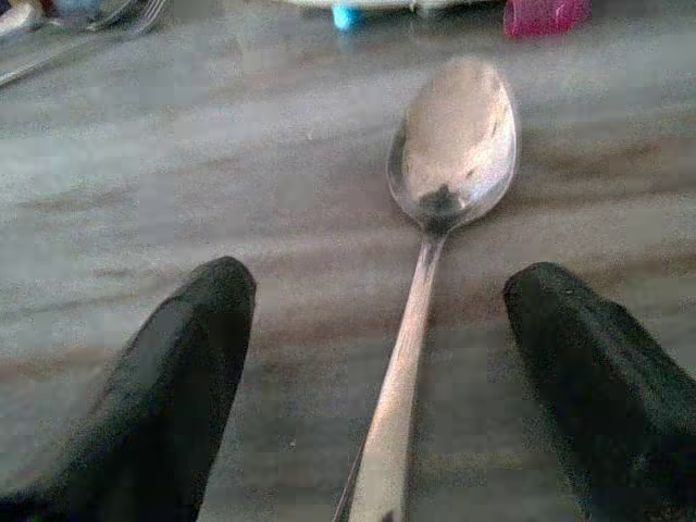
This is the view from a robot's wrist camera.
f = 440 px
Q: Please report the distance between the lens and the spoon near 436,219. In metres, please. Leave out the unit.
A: 0.127
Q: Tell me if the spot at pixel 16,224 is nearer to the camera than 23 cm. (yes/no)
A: yes
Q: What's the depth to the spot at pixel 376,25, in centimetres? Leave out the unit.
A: 24.6
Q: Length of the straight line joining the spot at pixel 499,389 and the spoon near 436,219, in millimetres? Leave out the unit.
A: 51
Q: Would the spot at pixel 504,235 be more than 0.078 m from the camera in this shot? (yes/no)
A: yes
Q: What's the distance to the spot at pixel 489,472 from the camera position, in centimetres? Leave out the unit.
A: 8.8
